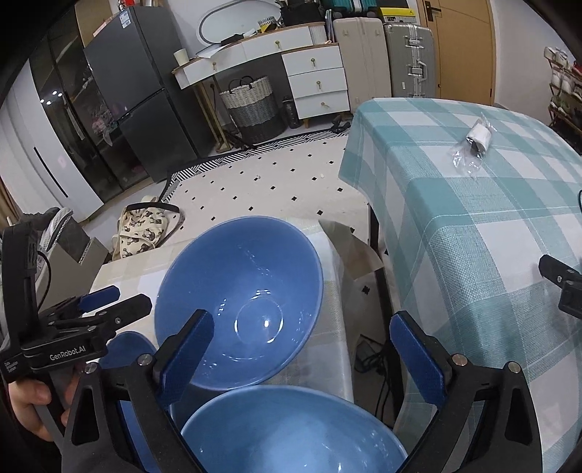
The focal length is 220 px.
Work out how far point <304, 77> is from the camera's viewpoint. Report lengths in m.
1.042 metres

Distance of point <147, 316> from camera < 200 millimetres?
No

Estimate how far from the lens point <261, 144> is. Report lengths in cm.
134.8 centimetres

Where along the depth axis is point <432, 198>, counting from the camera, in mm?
190 millimetres

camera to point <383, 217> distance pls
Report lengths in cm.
37.3 centimetres

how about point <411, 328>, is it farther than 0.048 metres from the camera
Yes

